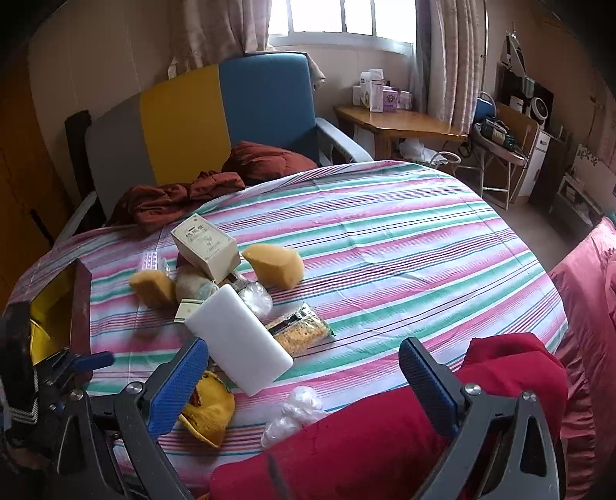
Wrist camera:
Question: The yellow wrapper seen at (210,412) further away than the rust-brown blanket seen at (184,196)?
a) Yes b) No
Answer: b) No

